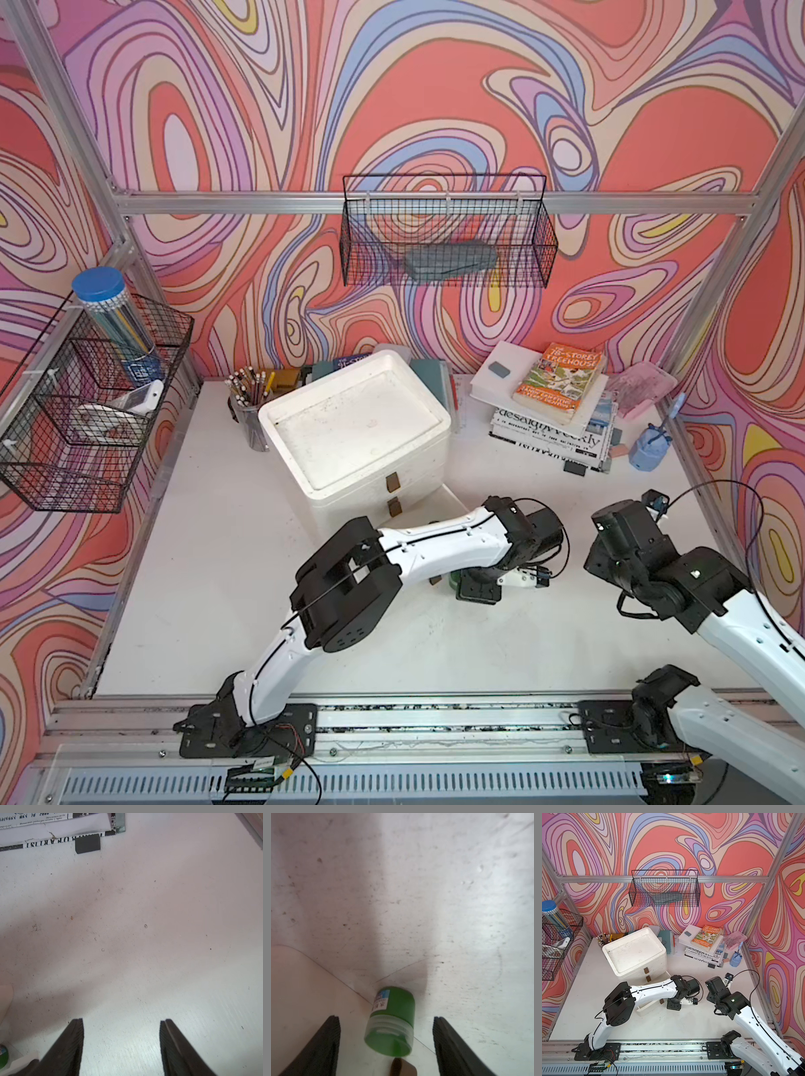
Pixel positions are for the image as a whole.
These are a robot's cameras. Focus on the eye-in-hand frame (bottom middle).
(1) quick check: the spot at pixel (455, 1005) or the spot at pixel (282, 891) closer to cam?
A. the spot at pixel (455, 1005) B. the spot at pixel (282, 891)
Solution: B
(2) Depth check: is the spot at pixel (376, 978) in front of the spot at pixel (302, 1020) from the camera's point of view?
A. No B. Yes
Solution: A
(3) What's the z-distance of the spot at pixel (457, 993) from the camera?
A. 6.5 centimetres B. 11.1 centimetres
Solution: B
